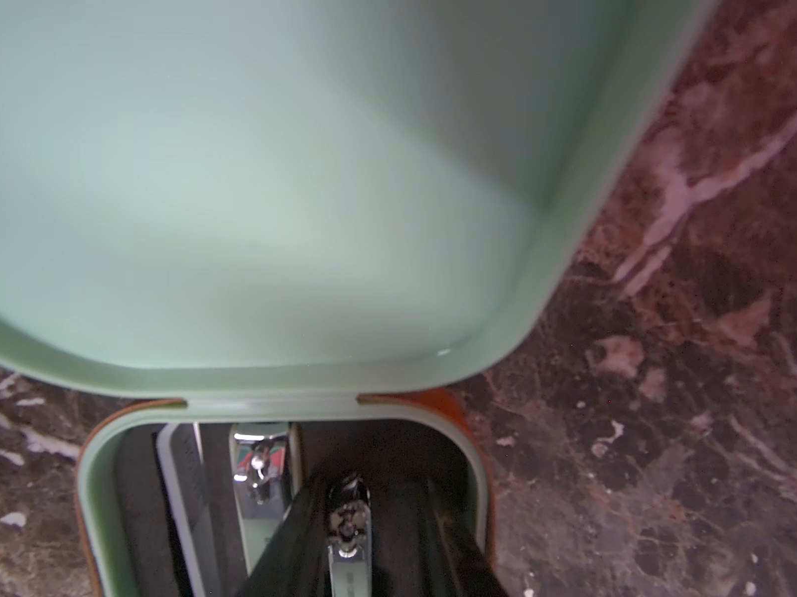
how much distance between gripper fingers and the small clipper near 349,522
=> roughly 1.0cm
